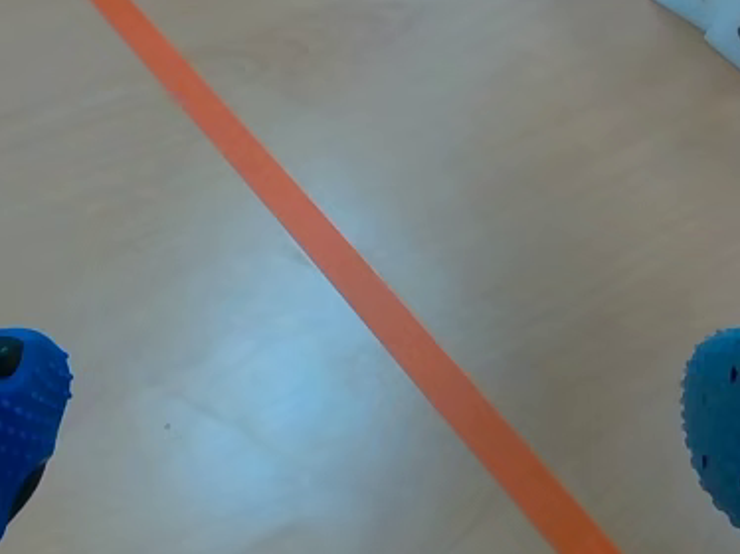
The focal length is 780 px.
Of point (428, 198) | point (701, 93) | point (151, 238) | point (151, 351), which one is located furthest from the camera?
point (701, 93)

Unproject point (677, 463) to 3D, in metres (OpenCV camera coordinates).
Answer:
(0.115, 0.071, 0.296)

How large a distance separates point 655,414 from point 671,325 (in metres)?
0.04

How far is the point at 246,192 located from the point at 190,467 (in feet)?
0.42

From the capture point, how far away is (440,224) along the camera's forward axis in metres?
0.35

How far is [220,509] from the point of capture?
26.2 cm

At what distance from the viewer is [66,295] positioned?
302 mm

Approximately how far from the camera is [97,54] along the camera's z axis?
0.38m

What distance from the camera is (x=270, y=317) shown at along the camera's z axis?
0.31 m

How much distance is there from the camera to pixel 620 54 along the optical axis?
1.418ft

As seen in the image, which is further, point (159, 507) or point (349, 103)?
point (349, 103)

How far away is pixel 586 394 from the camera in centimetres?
30.8

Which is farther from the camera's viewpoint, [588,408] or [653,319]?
[653,319]

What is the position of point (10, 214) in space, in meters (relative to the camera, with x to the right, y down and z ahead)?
(-0.152, -0.027, 0.321)

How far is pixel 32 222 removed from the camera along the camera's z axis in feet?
1.05

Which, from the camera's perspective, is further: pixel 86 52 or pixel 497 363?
pixel 86 52

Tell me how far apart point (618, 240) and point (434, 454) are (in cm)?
13.8

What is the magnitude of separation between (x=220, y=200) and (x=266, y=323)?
2.59 inches

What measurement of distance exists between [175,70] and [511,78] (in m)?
0.17

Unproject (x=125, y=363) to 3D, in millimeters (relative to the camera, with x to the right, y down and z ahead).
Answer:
(-93, 33, 289)

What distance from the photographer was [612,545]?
0.27 meters

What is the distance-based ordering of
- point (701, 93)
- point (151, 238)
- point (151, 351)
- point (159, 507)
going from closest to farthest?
point (159, 507)
point (151, 351)
point (151, 238)
point (701, 93)

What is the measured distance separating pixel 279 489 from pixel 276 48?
233mm
